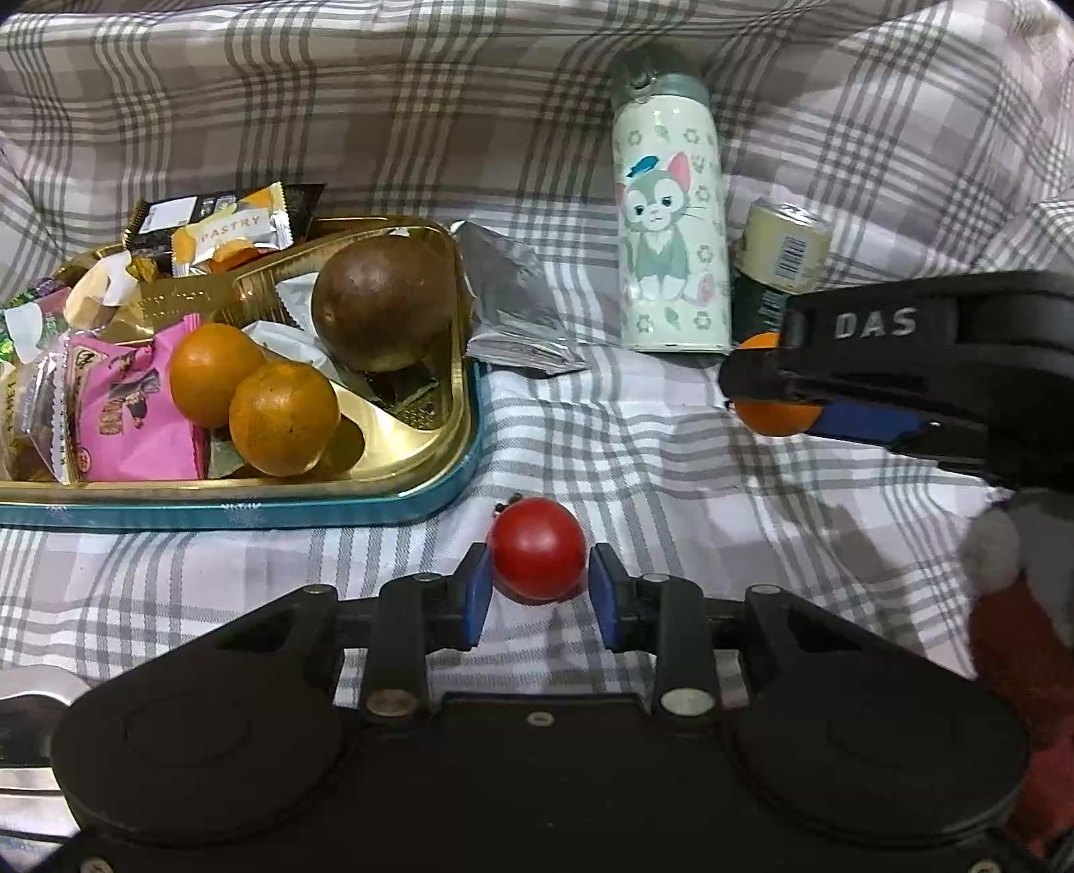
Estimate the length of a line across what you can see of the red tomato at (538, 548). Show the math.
Actual size ≈ 3.4 cm
Edge pixels: (525, 499), (552, 600)
Apparent size = √((552 - 525)² + (600 - 499)²) = 105 px
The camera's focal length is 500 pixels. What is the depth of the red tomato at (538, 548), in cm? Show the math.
Depth = focal length × actual size / apparent size = 500 × 3.4 / 105 = 16.2 cm
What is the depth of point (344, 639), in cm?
9.0
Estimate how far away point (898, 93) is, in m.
0.200
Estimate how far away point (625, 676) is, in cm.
15.4
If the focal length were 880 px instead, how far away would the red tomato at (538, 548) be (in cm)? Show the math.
Depth = focal length × actual size / apparent size = 880 × 3.4 / 105 = 28.5 cm
